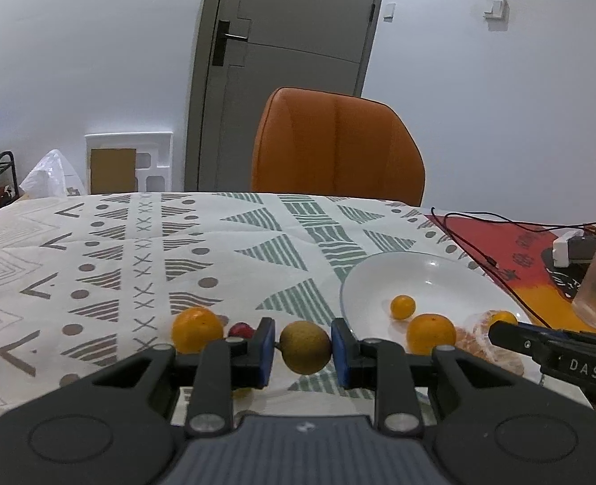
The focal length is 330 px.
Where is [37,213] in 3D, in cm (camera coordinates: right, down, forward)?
(-37.3, -4.3, 36.5)

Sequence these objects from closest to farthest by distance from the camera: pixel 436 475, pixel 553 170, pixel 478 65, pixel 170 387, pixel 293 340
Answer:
pixel 436 475 → pixel 170 387 → pixel 293 340 → pixel 553 170 → pixel 478 65

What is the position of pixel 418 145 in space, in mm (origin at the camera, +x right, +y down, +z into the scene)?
(507, -411, 1299)

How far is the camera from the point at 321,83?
1612 millimetres

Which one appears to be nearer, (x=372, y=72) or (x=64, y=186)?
(x=64, y=186)

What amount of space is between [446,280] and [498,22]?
3.410ft

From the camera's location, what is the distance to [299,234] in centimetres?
42.1

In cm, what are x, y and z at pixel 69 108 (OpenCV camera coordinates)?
(-114.2, -66.9, 126.6)

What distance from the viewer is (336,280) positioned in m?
0.355

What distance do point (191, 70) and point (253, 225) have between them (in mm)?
1341

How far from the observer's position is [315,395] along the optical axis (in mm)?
221

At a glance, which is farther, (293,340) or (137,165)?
(137,165)

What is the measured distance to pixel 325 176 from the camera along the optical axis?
0.810 metres

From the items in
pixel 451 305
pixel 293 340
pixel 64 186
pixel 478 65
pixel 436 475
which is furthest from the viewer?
pixel 64 186

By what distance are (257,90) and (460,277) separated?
4.905 ft

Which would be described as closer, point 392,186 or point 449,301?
point 449,301

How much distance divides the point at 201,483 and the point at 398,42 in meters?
1.716

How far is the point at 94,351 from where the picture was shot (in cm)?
21.0

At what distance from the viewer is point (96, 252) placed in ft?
1.046

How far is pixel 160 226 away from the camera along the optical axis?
15.32 inches

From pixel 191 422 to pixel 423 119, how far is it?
1425 mm

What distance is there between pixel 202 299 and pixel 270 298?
0.063 meters

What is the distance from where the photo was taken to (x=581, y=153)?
24.26 inches
